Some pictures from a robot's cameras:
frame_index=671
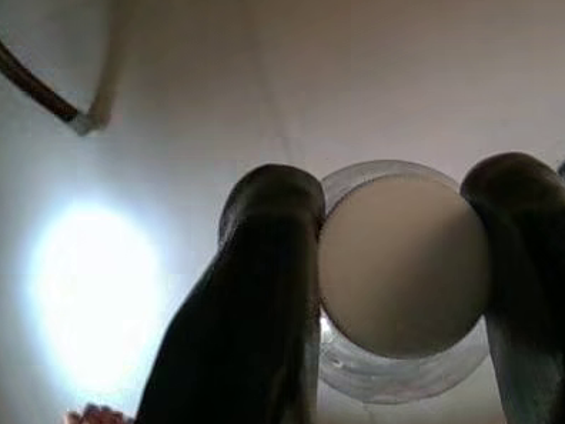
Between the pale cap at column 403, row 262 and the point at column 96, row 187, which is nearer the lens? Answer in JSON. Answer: {"estimate": "pale cap at column 403, row 262"}
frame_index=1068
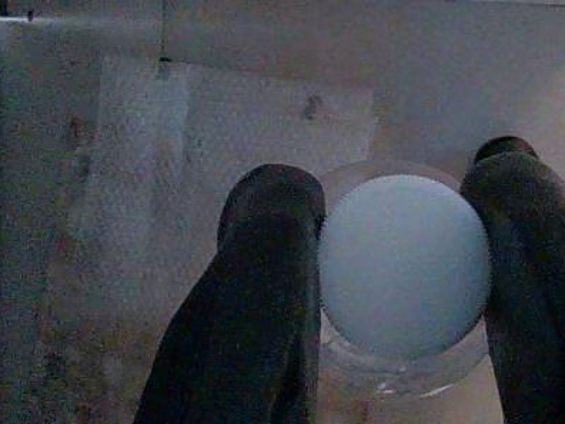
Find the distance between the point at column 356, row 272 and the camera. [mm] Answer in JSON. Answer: {"estimate_mm": 87}
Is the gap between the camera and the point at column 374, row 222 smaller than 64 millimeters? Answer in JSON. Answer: {"estimate": false}
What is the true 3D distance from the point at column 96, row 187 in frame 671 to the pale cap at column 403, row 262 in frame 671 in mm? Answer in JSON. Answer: {"estimate_mm": 697}
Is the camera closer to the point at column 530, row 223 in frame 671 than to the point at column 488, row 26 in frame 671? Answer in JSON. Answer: {"estimate": true}
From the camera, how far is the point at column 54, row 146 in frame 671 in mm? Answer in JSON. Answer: {"estimate_mm": 740}
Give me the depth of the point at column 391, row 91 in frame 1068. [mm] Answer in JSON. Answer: {"estimate_mm": 589}
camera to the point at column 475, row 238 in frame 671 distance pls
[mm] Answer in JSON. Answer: {"estimate_mm": 84}
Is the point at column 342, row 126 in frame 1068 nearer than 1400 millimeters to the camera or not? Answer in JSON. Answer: {"estimate": true}
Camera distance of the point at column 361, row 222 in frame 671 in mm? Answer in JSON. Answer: {"estimate_mm": 88}
